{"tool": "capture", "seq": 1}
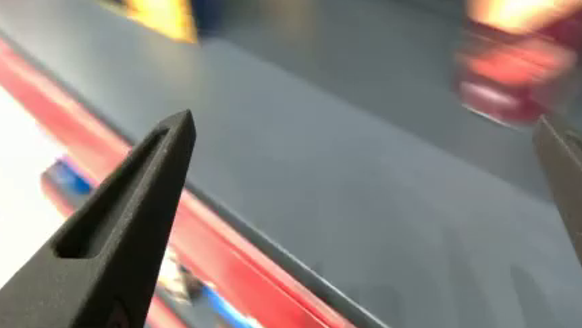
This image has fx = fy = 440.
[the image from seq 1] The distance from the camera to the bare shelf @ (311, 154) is 292 millimetres.
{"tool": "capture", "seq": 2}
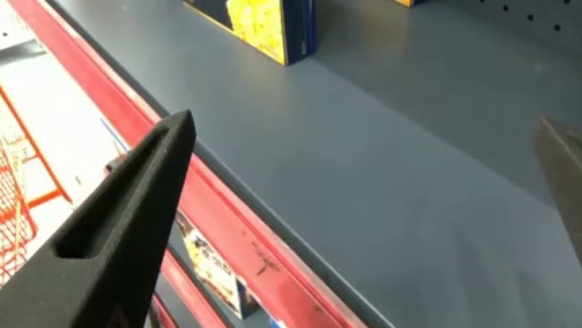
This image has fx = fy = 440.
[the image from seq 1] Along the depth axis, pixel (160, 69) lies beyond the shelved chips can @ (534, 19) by 139 millimetres.
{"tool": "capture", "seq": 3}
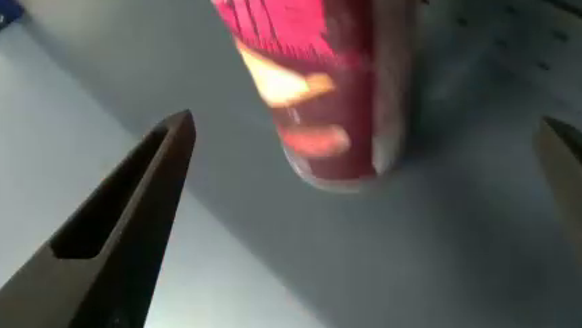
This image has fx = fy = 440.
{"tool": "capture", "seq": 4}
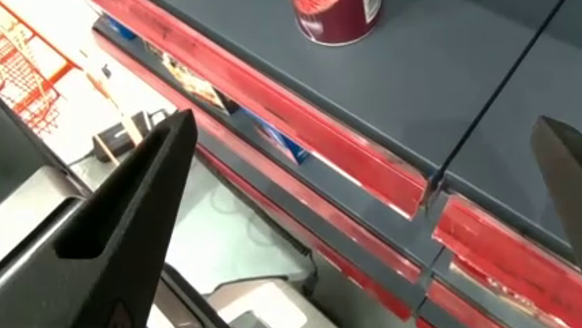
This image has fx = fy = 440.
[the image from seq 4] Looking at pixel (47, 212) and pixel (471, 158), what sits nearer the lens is pixel (471, 158).
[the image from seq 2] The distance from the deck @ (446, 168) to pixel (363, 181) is 54 millimetres.
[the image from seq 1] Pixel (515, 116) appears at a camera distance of 282 millimetres.
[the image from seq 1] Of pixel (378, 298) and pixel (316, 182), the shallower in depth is pixel (378, 298).
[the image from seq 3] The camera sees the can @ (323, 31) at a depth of 143 millimetres.
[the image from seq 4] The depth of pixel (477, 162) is 264 millimetres.
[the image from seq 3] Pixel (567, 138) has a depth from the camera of 101 millimetres.
